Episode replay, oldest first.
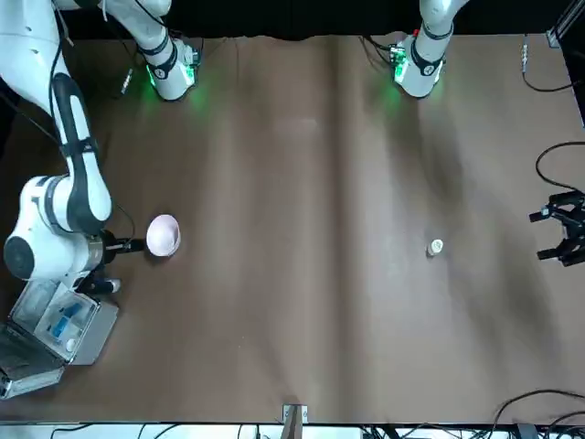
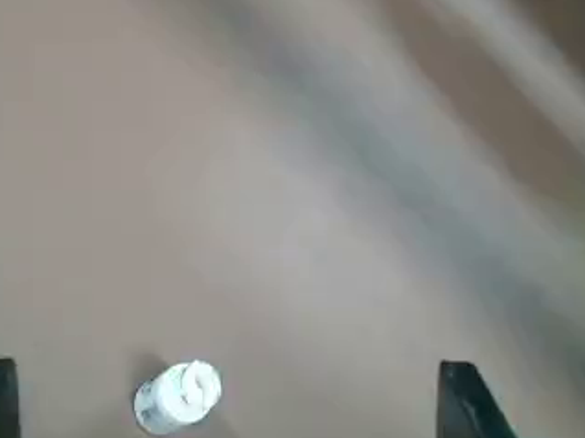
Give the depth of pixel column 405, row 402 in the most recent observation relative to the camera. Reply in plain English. The estimated depth of pixel column 405, row 402 in the most recent observation from the camera is 23.2 in.
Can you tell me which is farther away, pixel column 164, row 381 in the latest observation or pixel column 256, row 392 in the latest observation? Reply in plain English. Between pixel column 256, row 392 in the latest observation and pixel column 164, row 381 in the latest observation, the one that lies farther from the camera is pixel column 256, row 392 in the latest observation.
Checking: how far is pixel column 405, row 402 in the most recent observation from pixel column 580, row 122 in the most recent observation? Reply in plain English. Straight-line distance, pixel column 405, row 402 in the most recent observation to pixel column 580, row 122 in the most recent observation: 23.2 in.
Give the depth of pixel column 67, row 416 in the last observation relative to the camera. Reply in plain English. The camera sees pixel column 67, row 416 in the last observation at a depth of 16.7 in.
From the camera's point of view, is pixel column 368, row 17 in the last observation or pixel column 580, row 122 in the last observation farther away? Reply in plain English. Ranking pixel column 580, row 122 in the last observation and pixel column 368, row 17 in the last observation by depth, the farther comes out as pixel column 580, row 122 in the last observation.
